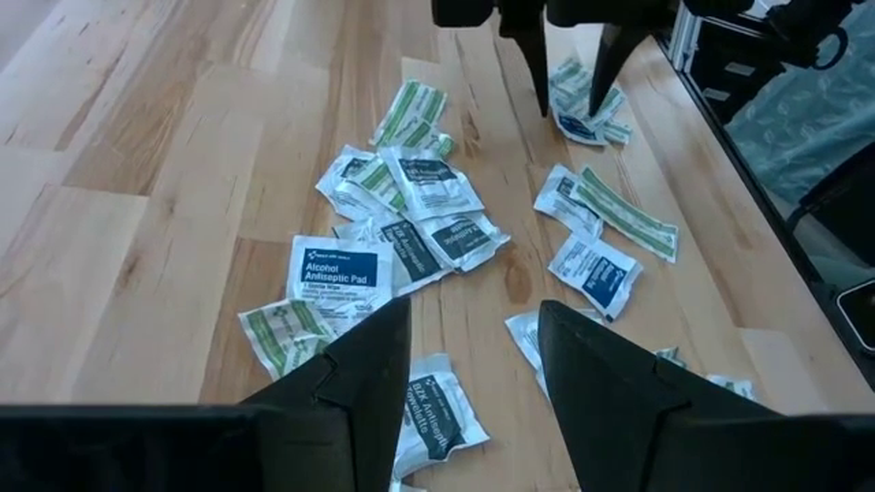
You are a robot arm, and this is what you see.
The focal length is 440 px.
Tell me which is farther from the gripper's fingertips, the green-printed packet at (x=287, y=328) or the pale green-striped strip packet at (x=651, y=233).
A: the pale green-striped strip packet B: the green-printed packet
=> A
The pale green-striped strip packet at (x=651, y=233) is the destination. Which way should the white pad packet at (x=338, y=268) be pushed: left or right?
A: right B: left
=> A
